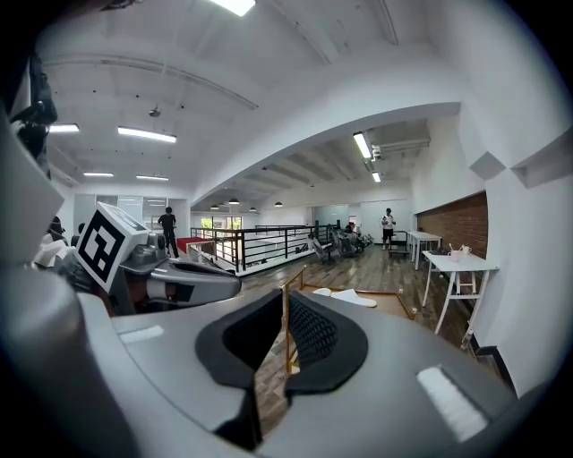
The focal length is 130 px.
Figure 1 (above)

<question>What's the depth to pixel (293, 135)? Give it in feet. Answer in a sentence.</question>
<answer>From the lens, pixel (293, 135) is about 5.2 ft away.</answer>
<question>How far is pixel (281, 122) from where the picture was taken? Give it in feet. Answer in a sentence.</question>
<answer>From the viewpoint of this photo, pixel (281, 122) is 5.7 ft away.</answer>
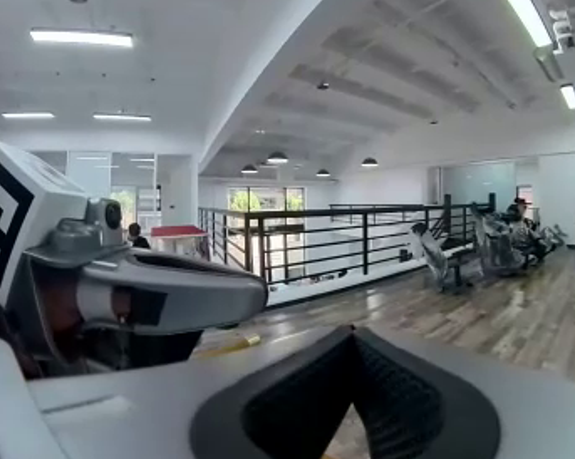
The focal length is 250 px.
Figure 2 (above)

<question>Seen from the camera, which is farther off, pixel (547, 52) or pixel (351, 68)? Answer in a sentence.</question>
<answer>Ranking pixel (547, 52) and pixel (351, 68) by depth, the farther comes out as pixel (351, 68).</answer>
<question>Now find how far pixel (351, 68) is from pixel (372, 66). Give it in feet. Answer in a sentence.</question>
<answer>The distance from pixel (372, 66) to pixel (351, 68) is 2.1 ft.</answer>
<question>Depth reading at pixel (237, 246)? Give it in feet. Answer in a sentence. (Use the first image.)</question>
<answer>The depth of pixel (237, 246) is 8.8 ft.</answer>
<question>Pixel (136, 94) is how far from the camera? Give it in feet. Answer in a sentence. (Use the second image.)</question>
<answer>Looking through the camera, pixel (136, 94) is about 17.8 ft away.</answer>
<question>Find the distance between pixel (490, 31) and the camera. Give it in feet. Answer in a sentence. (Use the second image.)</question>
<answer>By my estimate, pixel (490, 31) is 6.6 ft from the camera.</answer>
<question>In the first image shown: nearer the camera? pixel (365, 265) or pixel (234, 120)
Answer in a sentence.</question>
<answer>Comparing pixel (365, 265) with pixel (234, 120), the nearer to the camera is pixel (234, 120).</answer>
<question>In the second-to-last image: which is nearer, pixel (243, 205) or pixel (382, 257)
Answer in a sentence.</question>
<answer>For pixel (243, 205) versus pixel (382, 257), closer to the camera is pixel (382, 257).</answer>
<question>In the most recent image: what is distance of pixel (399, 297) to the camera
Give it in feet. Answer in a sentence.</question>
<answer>In camera coordinates, pixel (399, 297) has a depth of 8.6 ft.</answer>
